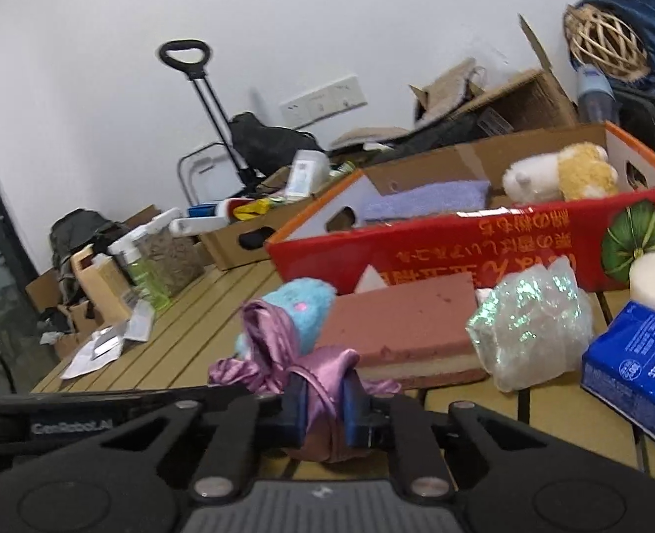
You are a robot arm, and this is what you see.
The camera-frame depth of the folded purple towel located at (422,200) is 39 cm.
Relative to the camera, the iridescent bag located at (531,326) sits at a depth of 15 cm.
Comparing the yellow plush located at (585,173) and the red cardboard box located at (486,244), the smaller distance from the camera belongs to the red cardboard box.
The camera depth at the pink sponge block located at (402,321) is 21 cm.
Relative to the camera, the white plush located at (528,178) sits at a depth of 32 cm.
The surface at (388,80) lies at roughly 89 cm from the camera.
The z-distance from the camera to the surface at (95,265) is 51 cm.
